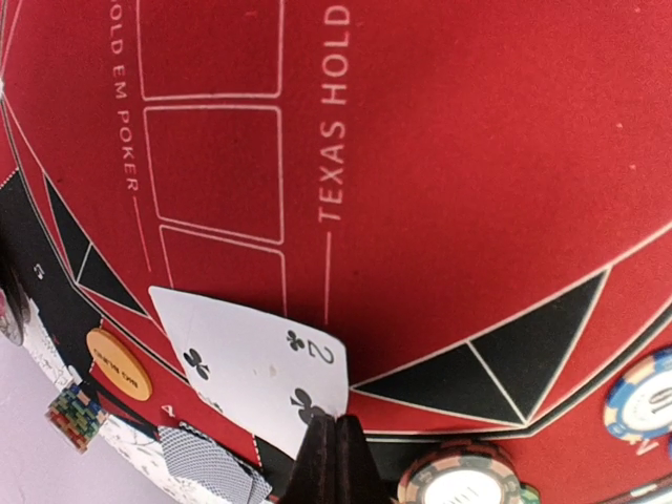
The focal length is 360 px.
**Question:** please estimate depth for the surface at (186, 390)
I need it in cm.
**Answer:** The distance from the camera to the surface at (186, 390) is 14.9 cm.

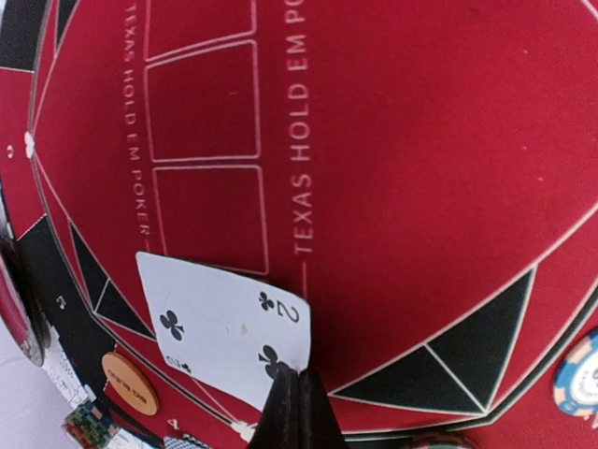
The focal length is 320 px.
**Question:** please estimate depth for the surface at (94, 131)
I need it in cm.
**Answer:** The distance from the camera to the surface at (94, 131) is 11.6 cm.

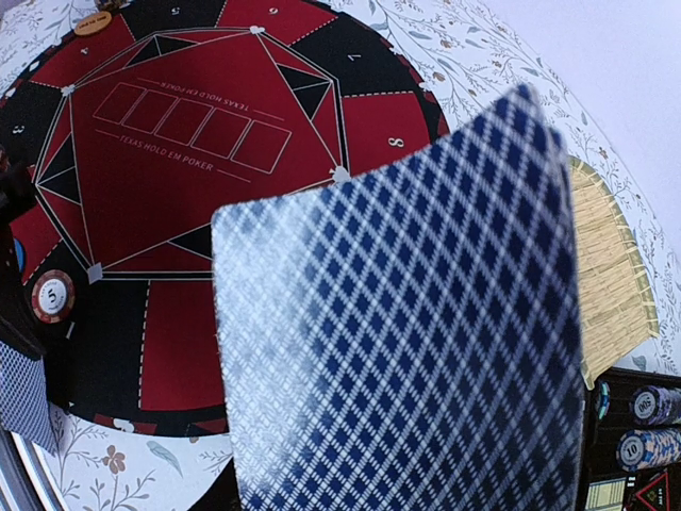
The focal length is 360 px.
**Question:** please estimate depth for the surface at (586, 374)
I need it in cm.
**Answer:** The distance from the camera to the surface at (586, 374) is 22.3 cm.

